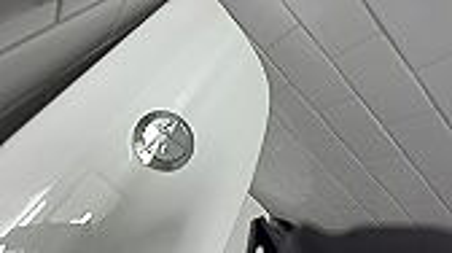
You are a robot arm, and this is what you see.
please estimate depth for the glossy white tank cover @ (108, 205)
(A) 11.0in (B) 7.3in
(B) 7.3in
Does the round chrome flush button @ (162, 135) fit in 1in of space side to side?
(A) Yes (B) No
(B) No
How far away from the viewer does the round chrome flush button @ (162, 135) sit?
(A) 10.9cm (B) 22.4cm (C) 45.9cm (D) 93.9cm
(B) 22.4cm
